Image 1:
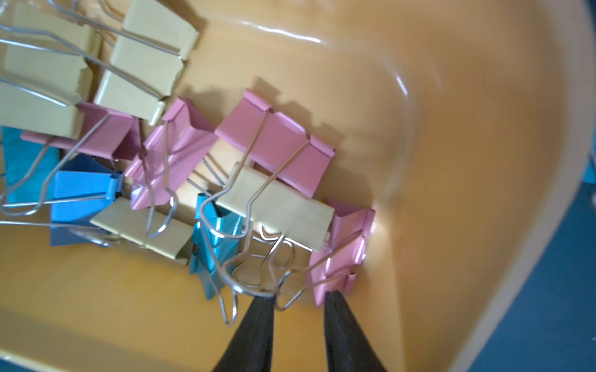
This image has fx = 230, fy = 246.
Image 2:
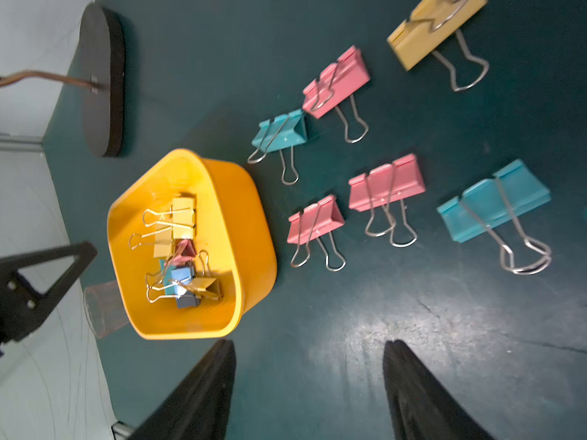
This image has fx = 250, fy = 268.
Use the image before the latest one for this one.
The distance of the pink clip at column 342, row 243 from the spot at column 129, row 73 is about 5.0 in.
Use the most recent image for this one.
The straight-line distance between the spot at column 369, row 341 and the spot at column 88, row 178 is 25.0 in.
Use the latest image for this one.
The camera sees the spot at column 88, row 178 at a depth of 21.6 in.
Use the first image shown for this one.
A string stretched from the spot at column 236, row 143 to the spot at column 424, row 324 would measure 4.1 in.
